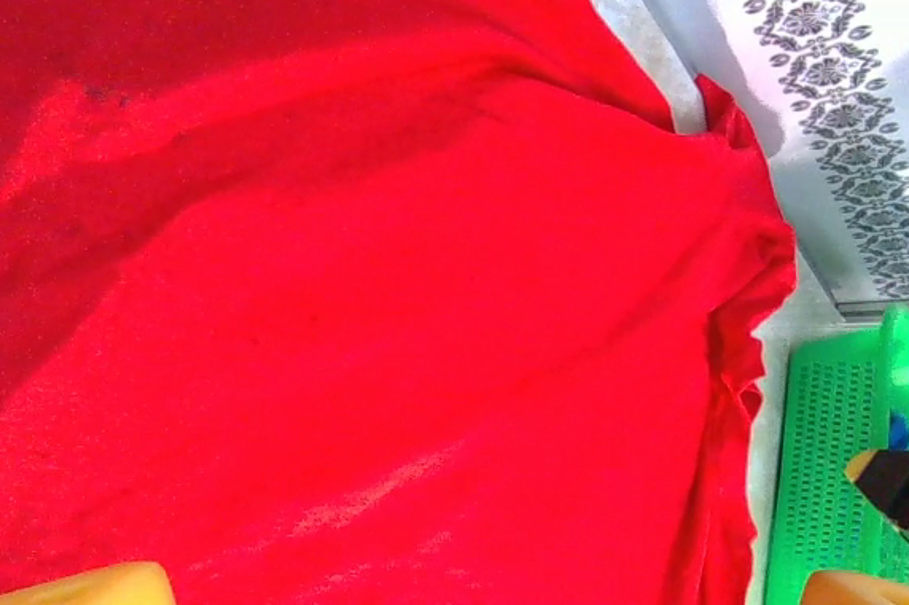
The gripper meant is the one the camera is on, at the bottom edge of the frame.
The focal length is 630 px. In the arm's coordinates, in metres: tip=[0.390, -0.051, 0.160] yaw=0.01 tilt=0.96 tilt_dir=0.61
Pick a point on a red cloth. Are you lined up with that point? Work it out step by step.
Red cloth: at (374, 298)
Going straight down, the gripper lands at: (126, 492)
Error right in the picture ≈ 0.090 m
Error up in the picture ≈ 0.067 m
Picture right, in the arm's axes = (cos(yaw), sin(yaw)) = (cos(0.01), sin(0.01)) = (1.000, 0.010)
Picture up, in the arm's axes = (-sin(yaw), cos(yaw)) = (-0.010, 1.000)
Move = error right * picture right + error up * picture up = 0.090 * (1.000, 0.010) + 0.067 * (-0.010, 1.000) = (0.089, 0.068) m
Goal = tip + move = (0.390, -0.051) + (0.089, 0.068) = (0.479, 0.017) m
Distance to move = sqrt(0.089^2 + 0.068^2) = 0.112 m
Lined up (within 0.02 m)? 0.112 >= 0.02, so no
